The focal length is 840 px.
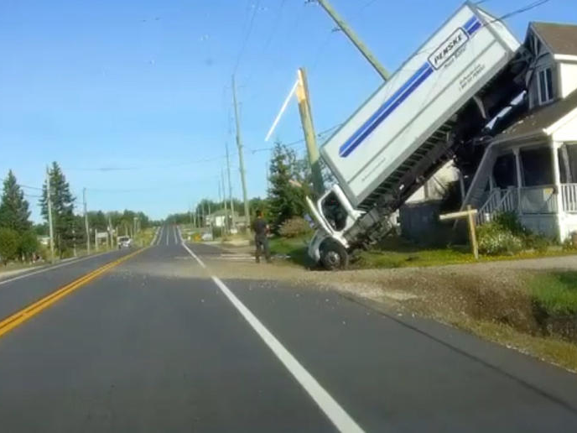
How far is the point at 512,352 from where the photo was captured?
1025cm

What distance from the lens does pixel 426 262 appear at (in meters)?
24.4

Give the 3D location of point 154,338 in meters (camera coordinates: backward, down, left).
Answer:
(-12.62, 1.83, 2.00)

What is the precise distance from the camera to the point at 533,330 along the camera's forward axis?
47.3 ft

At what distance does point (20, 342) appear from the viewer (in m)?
12.8

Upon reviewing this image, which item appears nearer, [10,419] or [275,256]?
[10,419]

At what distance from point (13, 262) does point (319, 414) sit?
77.1 metres

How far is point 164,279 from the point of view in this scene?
84.9ft

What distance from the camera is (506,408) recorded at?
729 cm

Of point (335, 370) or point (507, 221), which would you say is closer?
point (335, 370)

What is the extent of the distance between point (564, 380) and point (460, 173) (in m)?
24.0

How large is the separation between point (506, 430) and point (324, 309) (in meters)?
8.96

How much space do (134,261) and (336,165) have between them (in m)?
19.4

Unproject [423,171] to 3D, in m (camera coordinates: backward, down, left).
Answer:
(-27.39, -1.47, -4.42)

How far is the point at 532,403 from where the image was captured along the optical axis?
293 inches

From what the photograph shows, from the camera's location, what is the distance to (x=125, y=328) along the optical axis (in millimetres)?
13985

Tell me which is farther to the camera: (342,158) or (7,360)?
(342,158)

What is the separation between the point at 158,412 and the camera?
7.79 m

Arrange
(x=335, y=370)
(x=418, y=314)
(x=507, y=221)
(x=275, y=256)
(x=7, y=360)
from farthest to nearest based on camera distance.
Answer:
1. (x=275, y=256)
2. (x=507, y=221)
3. (x=418, y=314)
4. (x=7, y=360)
5. (x=335, y=370)

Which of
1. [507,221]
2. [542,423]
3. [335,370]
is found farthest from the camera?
[507,221]

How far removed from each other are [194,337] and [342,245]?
14.5 metres

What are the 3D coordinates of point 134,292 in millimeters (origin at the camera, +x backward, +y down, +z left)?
(-21521, 1940, 3930)

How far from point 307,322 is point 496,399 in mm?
6254
